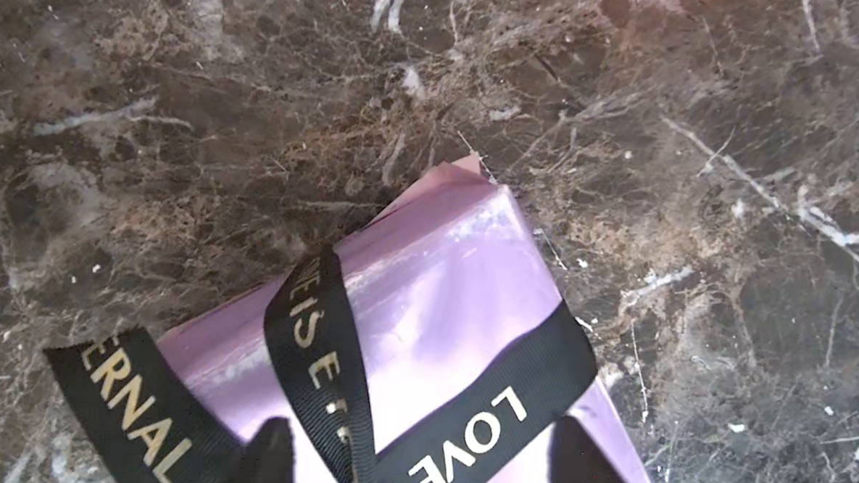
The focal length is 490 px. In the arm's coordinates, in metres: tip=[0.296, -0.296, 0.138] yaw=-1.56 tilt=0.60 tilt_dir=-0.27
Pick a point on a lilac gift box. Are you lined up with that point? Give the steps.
Lilac gift box: at (450, 286)
Spot straight below the gripper: (387, 373)
Offset right in the image ≈ 0.019 m
Offset up in the image ≈ 0.023 m
Image right, in the arm's axes = (cos(yaw), sin(yaw)) = (cos(-1.56), sin(-1.56)) = (0.011, -1.000)
Image up, in the arm's axes = (-sin(yaw), cos(yaw)) = (1.000, 0.011)
Move = offset right × image right + offset up × image up = 0.019 × (0.011, -1.000) + 0.023 × (1.000, 0.011) = (0.023, -0.019) m
Goal = tip + move = (0.296, -0.296) + (0.023, -0.019) = (0.319, -0.315) m
Length of the move = √(0.023² + (-0.019)²) = 0.030 m
Lined up (within 0.02 m)? 0.030 ≥ 0.02, so no
